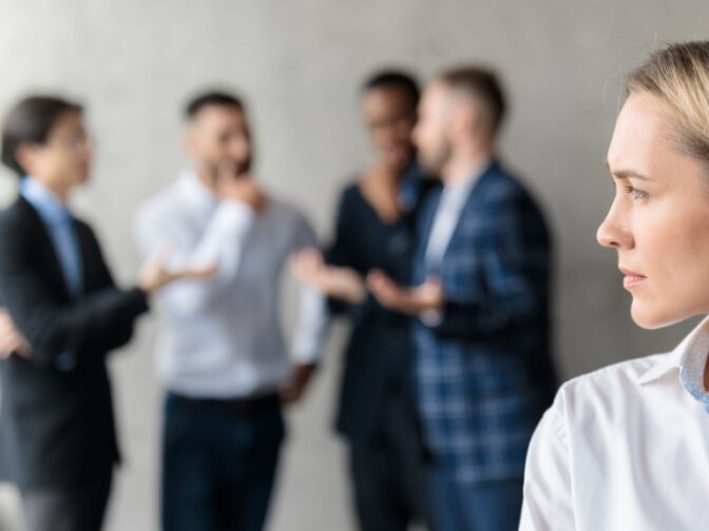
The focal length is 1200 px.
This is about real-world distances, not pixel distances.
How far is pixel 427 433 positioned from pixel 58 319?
1.13m

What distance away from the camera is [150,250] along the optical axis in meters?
3.82

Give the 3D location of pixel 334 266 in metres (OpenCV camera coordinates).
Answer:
(-0.07, 0.00, 4.05)

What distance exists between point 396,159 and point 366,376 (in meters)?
0.75

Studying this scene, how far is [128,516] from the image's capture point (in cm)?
455

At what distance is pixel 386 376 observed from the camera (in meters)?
3.82

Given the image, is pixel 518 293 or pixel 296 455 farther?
pixel 296 455

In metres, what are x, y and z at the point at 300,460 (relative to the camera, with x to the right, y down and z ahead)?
(-0.20, 0.73, 4.52)

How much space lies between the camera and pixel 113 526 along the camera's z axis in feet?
14.9

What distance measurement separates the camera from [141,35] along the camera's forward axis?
14.3ft

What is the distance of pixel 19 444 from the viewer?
3.08 m

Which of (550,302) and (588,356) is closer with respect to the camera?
(550,302)

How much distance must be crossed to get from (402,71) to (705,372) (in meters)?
2.87

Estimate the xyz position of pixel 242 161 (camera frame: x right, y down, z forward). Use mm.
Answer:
(-358, -332, 3845)

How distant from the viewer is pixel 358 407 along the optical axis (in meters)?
3.87

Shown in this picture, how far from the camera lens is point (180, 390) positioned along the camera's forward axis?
3.71 meters

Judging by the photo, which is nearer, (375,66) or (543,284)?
(543,284)

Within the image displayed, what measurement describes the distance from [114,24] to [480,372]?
1946 mm

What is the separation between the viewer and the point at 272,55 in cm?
437

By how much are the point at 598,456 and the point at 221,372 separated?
2374 mm

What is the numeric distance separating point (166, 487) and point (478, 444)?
0.99m
